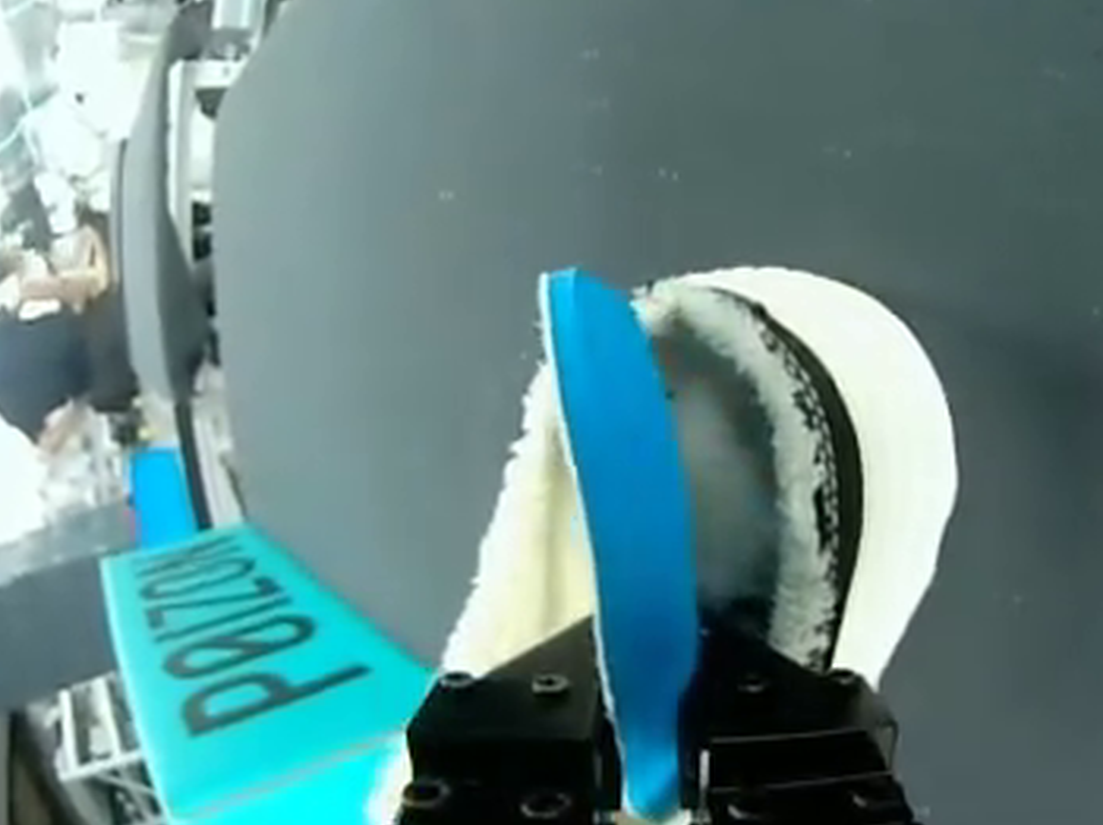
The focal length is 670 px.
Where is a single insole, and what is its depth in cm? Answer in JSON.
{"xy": [612, 524], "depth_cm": 8.3}
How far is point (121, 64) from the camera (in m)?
2.97
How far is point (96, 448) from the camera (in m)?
4.20
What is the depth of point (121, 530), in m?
1.34
